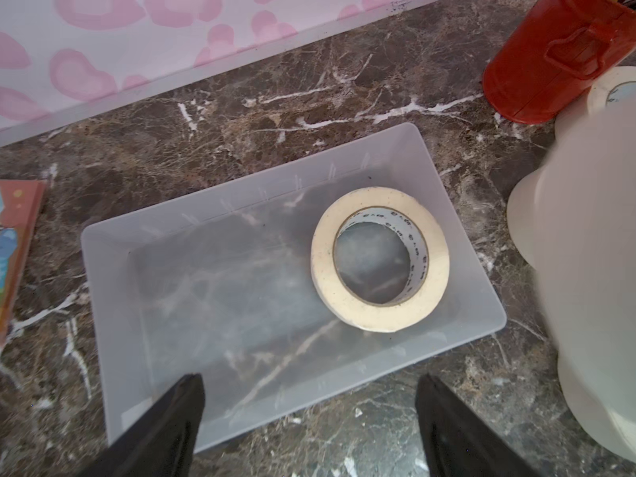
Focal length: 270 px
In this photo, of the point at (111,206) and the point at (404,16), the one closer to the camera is the point at (111,206).
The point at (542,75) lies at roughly 10.1 inches from the camera.
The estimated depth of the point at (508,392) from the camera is 9.5 inches.
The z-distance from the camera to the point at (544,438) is 9.2 inches.
